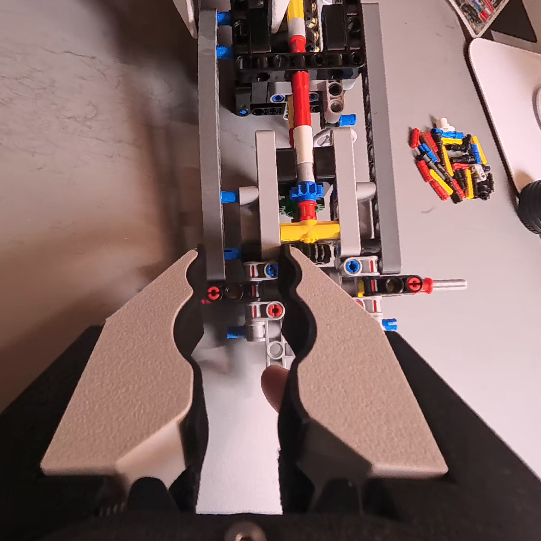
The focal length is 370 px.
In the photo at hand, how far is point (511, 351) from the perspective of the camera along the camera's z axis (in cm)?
26.3

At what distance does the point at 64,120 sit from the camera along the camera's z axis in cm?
16.0

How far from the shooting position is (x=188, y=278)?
0.112 meters

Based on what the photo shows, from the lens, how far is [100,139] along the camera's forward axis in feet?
0.542

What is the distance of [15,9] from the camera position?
0.163 meters

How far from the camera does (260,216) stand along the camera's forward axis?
5.80 inches

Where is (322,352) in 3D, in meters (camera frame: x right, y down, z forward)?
(0.012, 0.019, 0.086)

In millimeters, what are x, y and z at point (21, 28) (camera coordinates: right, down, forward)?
(-110, -106, 162)

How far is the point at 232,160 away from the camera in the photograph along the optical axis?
196 mm

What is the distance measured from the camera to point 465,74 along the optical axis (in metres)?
0.336

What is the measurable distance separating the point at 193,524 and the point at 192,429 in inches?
0.83

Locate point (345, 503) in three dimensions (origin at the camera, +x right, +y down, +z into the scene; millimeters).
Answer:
(11, 36, 57)

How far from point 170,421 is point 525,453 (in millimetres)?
265

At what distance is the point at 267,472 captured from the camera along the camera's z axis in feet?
0.523
